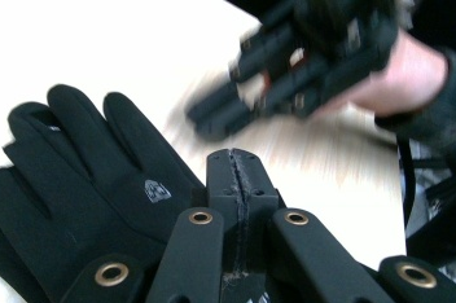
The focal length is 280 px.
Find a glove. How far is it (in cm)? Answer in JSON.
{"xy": [88, 201], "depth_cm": 16.7}
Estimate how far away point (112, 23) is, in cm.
27.0
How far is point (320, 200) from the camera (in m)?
0.230
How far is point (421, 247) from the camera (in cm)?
40.1
